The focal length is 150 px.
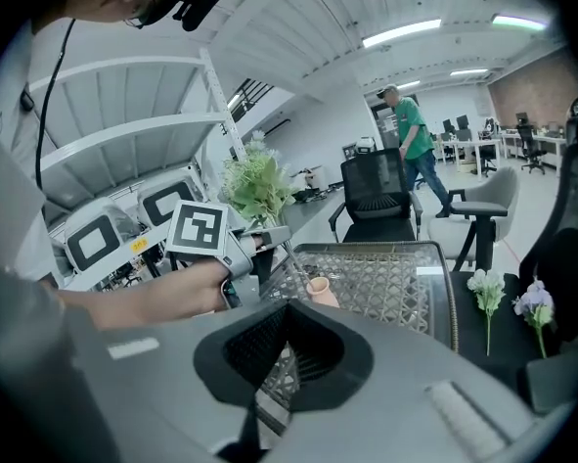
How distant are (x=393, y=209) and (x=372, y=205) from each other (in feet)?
0.566

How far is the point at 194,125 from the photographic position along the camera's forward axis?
1.832ft

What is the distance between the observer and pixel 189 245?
144mm

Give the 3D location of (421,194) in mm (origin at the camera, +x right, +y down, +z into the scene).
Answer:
(2363, -654, 2075)

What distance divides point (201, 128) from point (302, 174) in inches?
121.03

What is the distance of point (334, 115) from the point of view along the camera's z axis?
3.222 metres

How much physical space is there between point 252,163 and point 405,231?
1.053 metres

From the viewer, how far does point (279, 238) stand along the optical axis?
23.3cm

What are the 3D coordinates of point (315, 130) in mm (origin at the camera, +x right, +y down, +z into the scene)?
(741, -2836, 3638)

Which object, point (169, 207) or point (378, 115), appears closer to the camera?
point (169, 207)

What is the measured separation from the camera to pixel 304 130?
3.752 meters

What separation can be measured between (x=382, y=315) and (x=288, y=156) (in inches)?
188.23

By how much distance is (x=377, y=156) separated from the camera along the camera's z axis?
3.140 feet

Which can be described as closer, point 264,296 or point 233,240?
point 233,240

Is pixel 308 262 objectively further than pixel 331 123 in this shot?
No

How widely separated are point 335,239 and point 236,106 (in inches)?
196.45

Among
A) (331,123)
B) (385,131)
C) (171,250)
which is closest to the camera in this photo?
(171,250)

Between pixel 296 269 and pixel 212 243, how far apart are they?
50.4 cm

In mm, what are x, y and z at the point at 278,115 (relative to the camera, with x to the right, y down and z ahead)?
(-328, -3473, 3717)

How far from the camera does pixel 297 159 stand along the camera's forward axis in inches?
167.11

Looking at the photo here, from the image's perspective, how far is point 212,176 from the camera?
1.021 metres

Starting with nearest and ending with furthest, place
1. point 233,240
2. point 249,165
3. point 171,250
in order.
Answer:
point 171,250
point 233,240
point 249,165

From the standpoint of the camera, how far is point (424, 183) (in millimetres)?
2324
